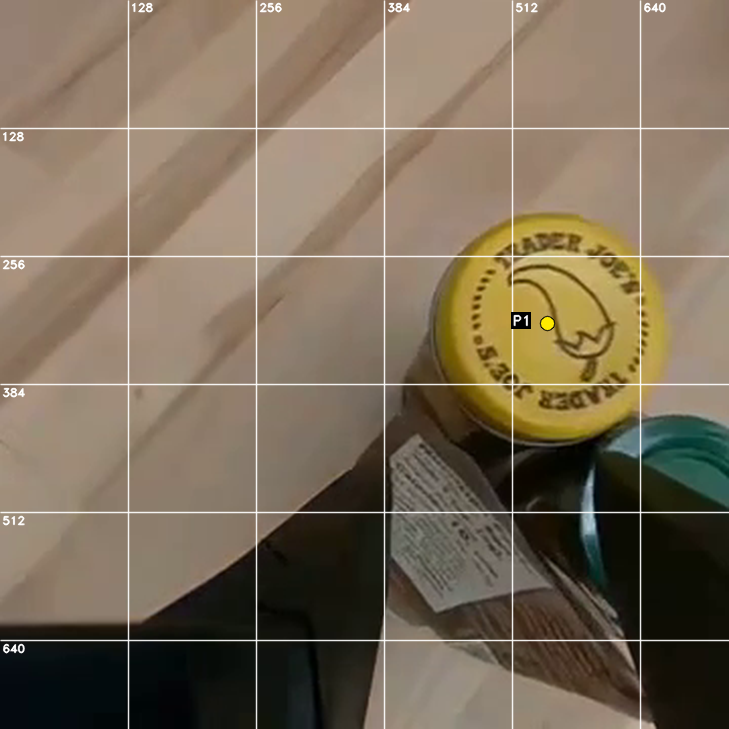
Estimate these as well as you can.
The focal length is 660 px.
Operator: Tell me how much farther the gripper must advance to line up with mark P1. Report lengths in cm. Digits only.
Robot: 3.4
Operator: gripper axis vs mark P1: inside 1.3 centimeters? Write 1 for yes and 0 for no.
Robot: 0
